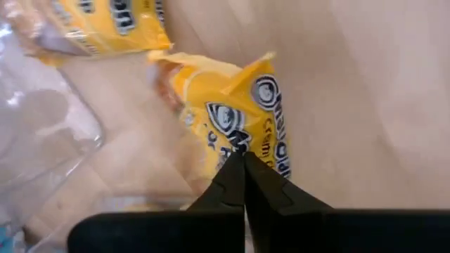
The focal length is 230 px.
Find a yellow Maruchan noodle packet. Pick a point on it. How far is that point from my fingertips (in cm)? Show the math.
Where the fingertips would meet: pixel (247, 166), depth ≈ 10.9 cm
Yellow Maruchan noodle packet: pixel (63, 28), depth ≈ 16.1 cm
Ahead = object depth - fingertip depth = 16.1 - 10.9 = 5.2 cm
Right of the fingertips ≈ -12.6 cm
Down from the fingertips ≈ -8.9 cm
Total distance = sqrt(ahead^2 + right^2 + down^2) = sqrt(5.2^2 + (-12.6)^2 + (-8.9)^2) = 16.3 cm
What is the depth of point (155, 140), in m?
0.231
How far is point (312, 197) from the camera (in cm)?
6.6
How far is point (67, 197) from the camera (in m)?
0.289
